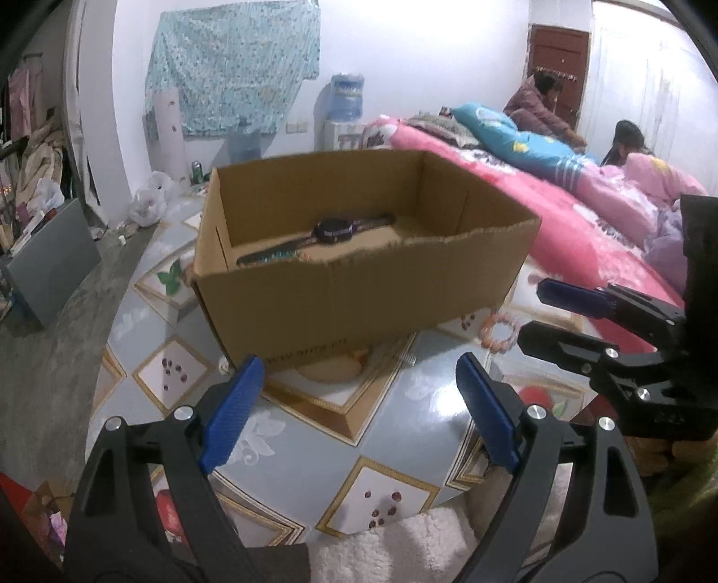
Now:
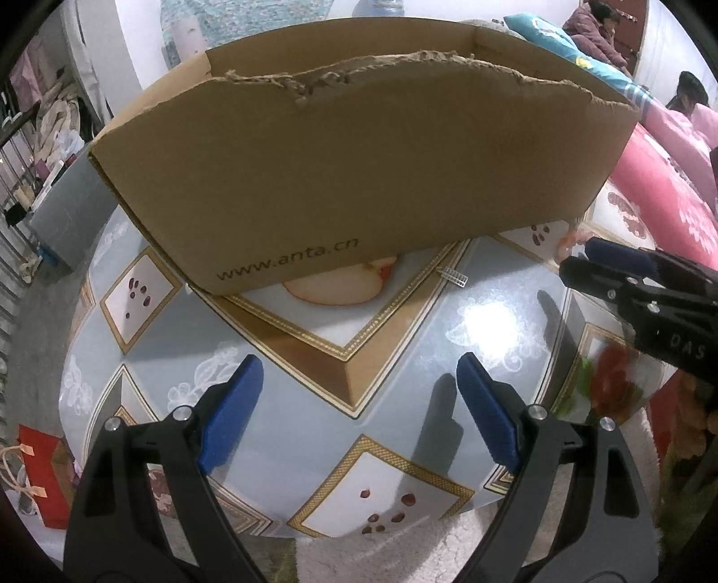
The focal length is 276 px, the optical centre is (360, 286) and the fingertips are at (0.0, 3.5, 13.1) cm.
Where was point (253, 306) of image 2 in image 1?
[278, 383]
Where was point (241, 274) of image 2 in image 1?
[271, 362]
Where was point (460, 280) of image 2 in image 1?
[411, 360]
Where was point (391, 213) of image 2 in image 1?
[367, 323]
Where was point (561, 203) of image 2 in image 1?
[484, 296]
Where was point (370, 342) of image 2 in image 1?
[358, 402]
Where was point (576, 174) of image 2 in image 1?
[490, 278]
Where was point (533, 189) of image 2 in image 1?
[458, 295]
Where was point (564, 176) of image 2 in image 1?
[480, 282]
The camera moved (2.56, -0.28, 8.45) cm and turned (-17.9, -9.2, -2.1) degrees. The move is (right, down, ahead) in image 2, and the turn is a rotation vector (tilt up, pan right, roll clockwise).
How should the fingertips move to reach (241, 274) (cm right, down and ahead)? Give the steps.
In image 1: (271, 362)
Lens distortion: small
Without the rotation = (271, 362) rotated by (17.9, 9.2, 2.1) degrees = (319, 270)
Disparity in x = 319 − 241 = 78 px
Pixels from centre = 319 − 360 = -41 px
Depth = (focal length × move right − pixels from centre × move ahead) / disparity = (276 × 2.56 − (-41) × 8.45) / 78 = (706.56 − (-346.45)) / 78 = 1053.01 / 78 = 13.5 cm
Right of the camera ≈ -6.2 cm
Down from the camera ≈ -0.6 cm
From the fingertips = (right, down, depth) − fingertips = (-6.2, -0.6, 13.5) − (0.0, 3.5, 13.1) = (-6.2, -4.1, 0.4) cm
Would closing now pinch that exact spot? no
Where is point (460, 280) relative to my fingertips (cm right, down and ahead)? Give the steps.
In image 1: (411, 360)
Lens distortion: small
Without the rotation = (411, 360) rotated by (17.9, 9.2, 2.1) degrees = (455, 276)
Disparity in x = 455 − 460 = -5 px, too small to triangulate
Depth by eye ≈ 14.9 cm
Right of the camera ≈ 5.6 cm
Down from the camera ≈ -0.3 cm
From the fingertips = (right, down, depth) − fingertips = (5.6, -0.3, 14.9) − (0.0, 3.5, 13.1) = (5.6, -3.8, 1.8) cm
Would closing now pinch that exact spot? no
